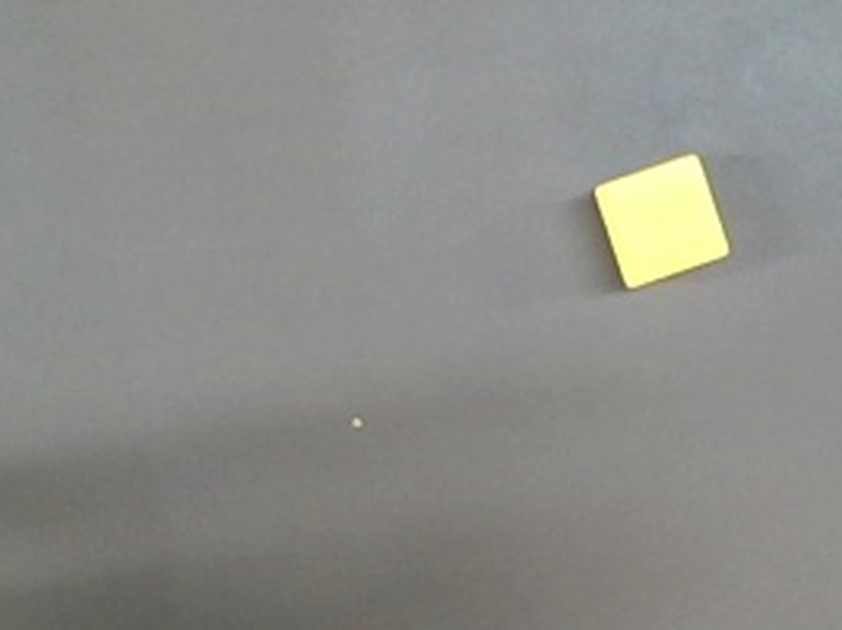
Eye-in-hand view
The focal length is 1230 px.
1. Grasp planning: width of the yellow block at (666, 226)? In centimeters, please. Answer in a sentence.
The yellow block at (666, 226) is approximately 4.8cm in width.
2. Please report the distance between the lens and the yellow block at (666, 226). In centimeters, please. Answer in a sentence.
The yellow block at (666, 226) appears at a camera distance of 55.6cm.
